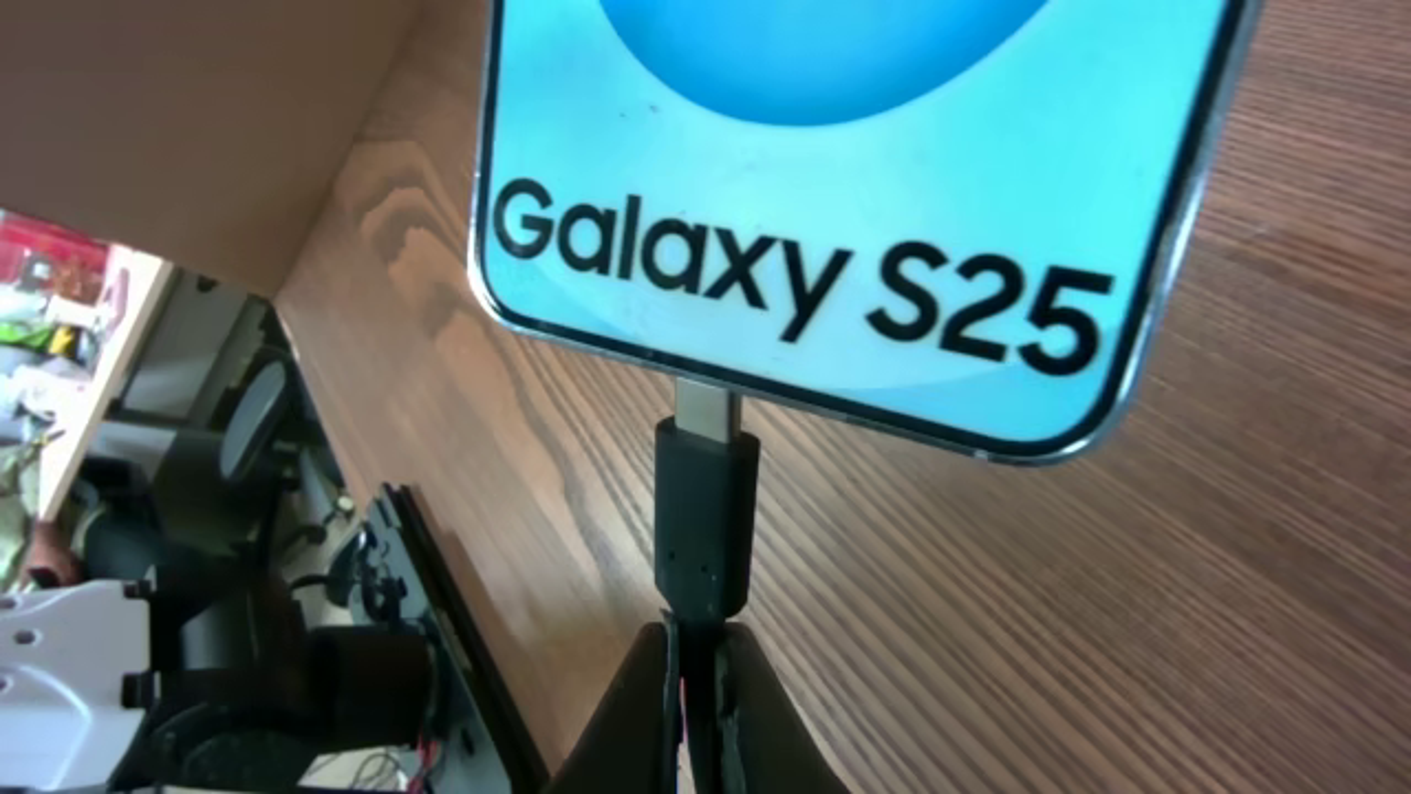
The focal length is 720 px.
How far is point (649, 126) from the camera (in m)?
0.072
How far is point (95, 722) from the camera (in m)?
0.255
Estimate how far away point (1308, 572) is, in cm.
19.3
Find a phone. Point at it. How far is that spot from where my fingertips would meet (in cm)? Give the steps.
Where the fingertips would meet: at (697, 658), depth ≈ 9.5 cm
Phone: at (834, 201), depth ≈ 6.5 cm
Forward = object depth − fingertip depth = 6.5 − 9.5 = -3.0 cm
Right of the fingertips ≈ 1.2 cm
Down from the fingertips ≈ -5.2 cm
Straight-line distance = √(forward² + right² + down²) = √((-3.0)² + 1.2² + (-5.2)²) = 6.1 cm
